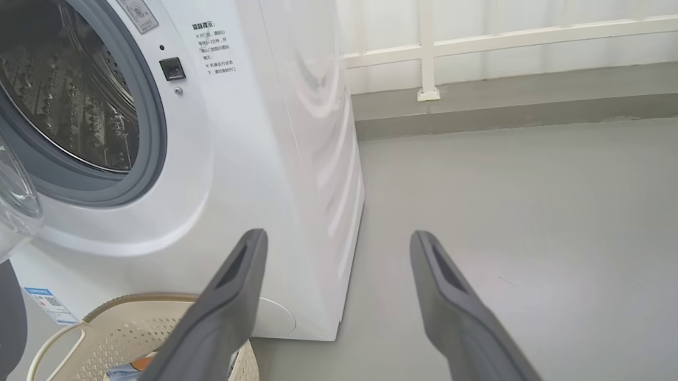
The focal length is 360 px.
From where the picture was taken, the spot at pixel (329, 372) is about 55.3 cm away.
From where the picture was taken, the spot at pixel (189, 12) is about 32.1 cm away.
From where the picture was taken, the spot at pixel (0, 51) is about 51.8 cm away.
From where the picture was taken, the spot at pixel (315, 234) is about 49.4 cm away.
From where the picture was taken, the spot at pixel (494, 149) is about 103.3 cm away.
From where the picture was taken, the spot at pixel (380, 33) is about 121.7 cm away.
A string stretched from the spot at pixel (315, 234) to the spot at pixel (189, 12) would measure 29.5 cm.
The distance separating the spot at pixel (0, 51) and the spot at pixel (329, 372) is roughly 69.9 cm.
